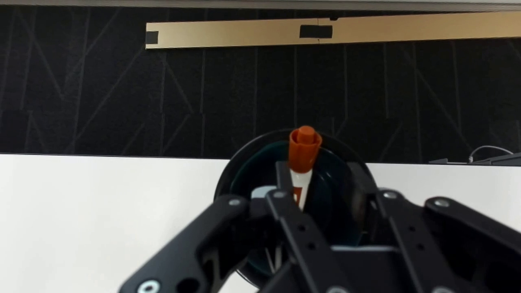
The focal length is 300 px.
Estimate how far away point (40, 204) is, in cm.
27.5
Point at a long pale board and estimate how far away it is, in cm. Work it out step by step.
Position in the image: (483, 25)
Edge pixels: (333, 20), (333, 43)
Size in pixels = 43 - 20 = 23 px
Actual size ≈ 9.2 cm
Depth = focal length * actual size / size in pixels = 300 * 9.2 / 23 = 120.0 cm
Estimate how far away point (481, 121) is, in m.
1.067
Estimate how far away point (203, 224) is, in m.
0.104
